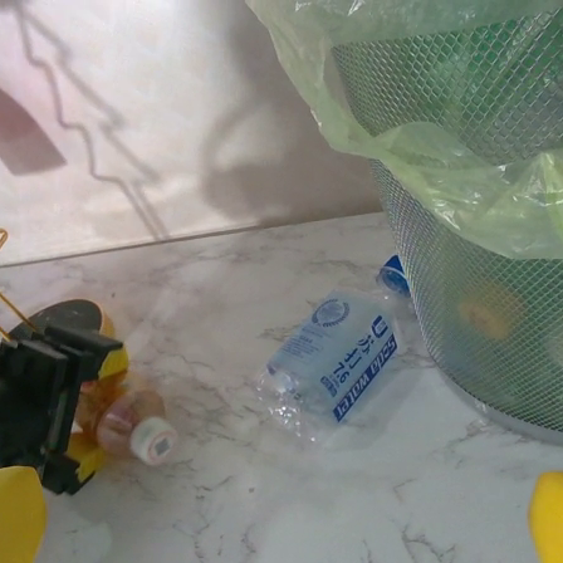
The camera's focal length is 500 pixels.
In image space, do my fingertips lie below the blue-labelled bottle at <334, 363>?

yes

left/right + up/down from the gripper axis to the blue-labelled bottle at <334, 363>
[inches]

right: 1.2, then down: 3.9

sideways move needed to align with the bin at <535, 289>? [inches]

right: 4.2

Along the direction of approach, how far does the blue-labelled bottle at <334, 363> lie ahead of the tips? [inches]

8.3

